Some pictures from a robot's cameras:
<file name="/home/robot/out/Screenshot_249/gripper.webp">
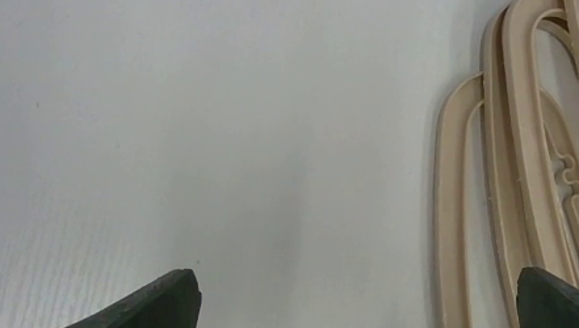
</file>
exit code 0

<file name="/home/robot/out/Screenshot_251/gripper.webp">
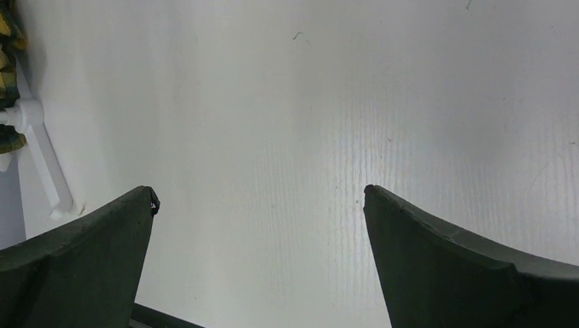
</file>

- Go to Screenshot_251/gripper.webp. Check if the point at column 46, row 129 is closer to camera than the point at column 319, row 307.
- no
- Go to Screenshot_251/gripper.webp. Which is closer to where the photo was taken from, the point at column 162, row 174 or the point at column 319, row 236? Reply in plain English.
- In the comparison between the point at column 162, row 174 and the point at column 319, row 236, the closer to the camera is the point at column 319, row 236.
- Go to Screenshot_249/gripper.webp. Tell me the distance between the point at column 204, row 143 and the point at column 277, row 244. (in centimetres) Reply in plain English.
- Measured in 3D, the distance from the point at column 204, row 143 to the point at column 277, row 244 is 5.6 cm.
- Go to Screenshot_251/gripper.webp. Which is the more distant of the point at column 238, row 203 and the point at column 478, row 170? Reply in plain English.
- Comparing the point at column 478, row 170 and the point at column 238, row 203, the more distant object is the point at column 238, row 203.
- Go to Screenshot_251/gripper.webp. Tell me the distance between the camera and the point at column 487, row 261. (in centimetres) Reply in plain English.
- The distance between the lens and the point at column 487, row 261 is 7.8 cm.
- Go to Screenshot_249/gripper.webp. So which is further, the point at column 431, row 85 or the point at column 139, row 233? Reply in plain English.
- Seen from the camera, of the point at column 431, row 85 and the point at column 139, row 233 the further one is the point at column 431, row 85.
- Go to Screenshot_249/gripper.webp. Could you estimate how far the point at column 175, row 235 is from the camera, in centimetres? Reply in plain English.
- The point at column 175, row 235 has a depth from the camera of 25.1 cm.
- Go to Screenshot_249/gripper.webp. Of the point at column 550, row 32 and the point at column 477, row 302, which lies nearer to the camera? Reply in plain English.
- Depth-wise, of the point at column 550, row 32 and the point at column 477, row 302, the nearer is the point at column 477, row 302.
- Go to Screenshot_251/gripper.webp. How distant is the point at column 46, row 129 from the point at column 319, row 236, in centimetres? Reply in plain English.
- In the real scene, the point at column 319, row 236 and the point at column 46, row 129 are separated by 49.9 cm, point to point.
